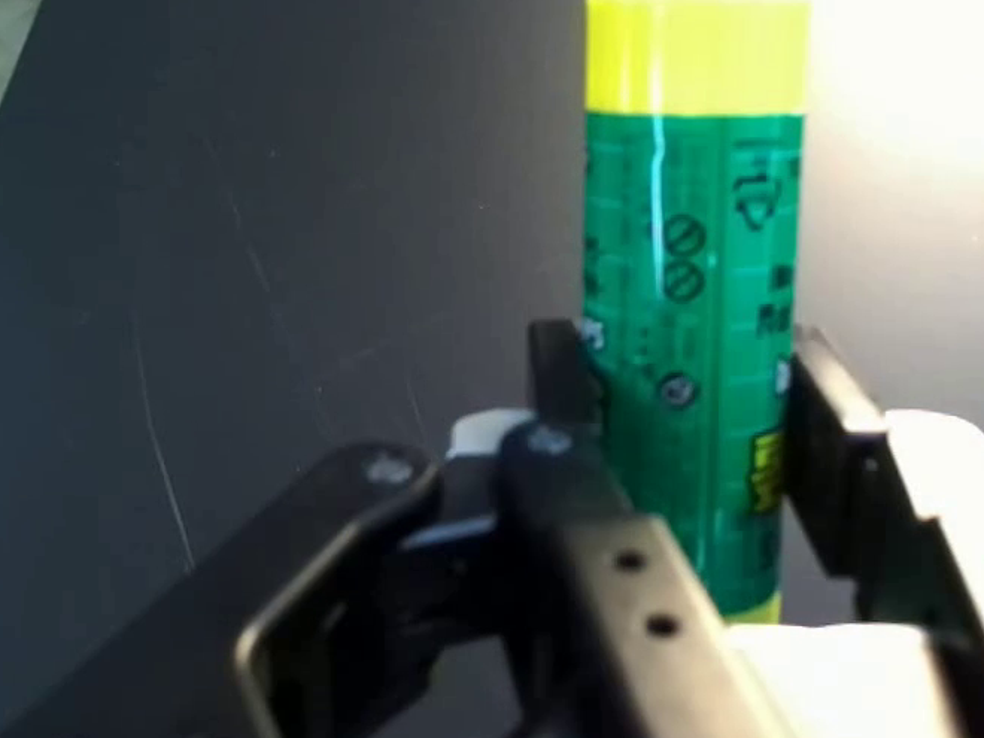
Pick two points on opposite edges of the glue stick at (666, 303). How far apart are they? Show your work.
Actual span ≈ 2.9 cm
Opposite edges: (581, 300), (794, 308)
Span in the image = √((794 − 581)² + (308 − 300)²) = 213 px
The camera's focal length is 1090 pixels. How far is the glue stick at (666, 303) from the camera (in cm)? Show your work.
Distance from the camera = focal length × actual span / span in the image = 1090 × 2.9 / 213 = 14.8 cm
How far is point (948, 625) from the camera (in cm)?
9.6
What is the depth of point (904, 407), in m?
0.413
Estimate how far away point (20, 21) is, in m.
1.971
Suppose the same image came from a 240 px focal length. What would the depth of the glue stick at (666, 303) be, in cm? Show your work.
Distance from the camera = focal length × actual span / span in the image = 240 × 2.9 / 213 = 3.3 cm
